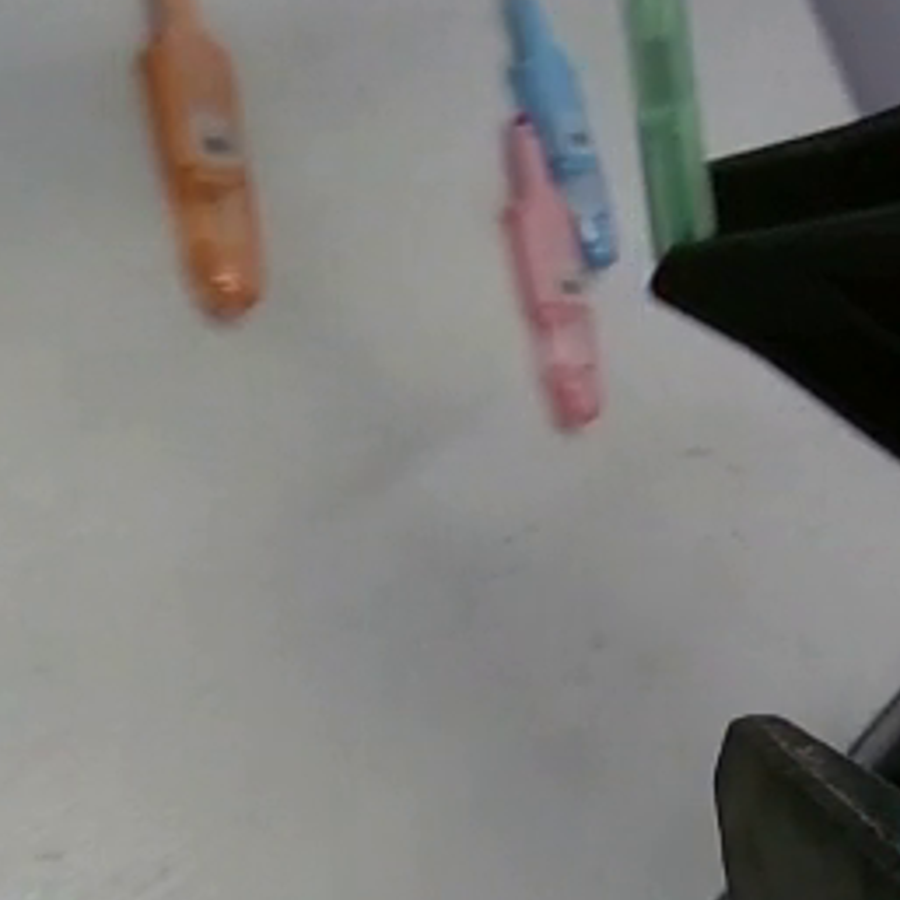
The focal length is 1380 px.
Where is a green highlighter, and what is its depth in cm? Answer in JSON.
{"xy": [681, 204], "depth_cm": 31.5}
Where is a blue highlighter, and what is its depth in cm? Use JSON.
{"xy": [541, 75], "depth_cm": 51.0}
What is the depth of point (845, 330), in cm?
31.3
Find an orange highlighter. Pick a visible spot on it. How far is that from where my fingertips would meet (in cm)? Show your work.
Where the fingertips would meet: pixel (337, 741), depth ≈ 14.9 cm
Orange highlighter: pixel (183, 64), depth ≈ 40.4 cm
Ahead = object depth - fingertip depth = 40.4 - 14.9 = 25.5 cm
Right of the fingertips ≈ -5.5 cm
Down from the fingertips ≈ -17.1 cm
Distance = √(ahead² + right² + down²) = √(25.5² + (-5.5)² + (-17.1)²) = 31.2 cm
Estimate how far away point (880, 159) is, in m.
0.316
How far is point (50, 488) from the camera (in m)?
0.367
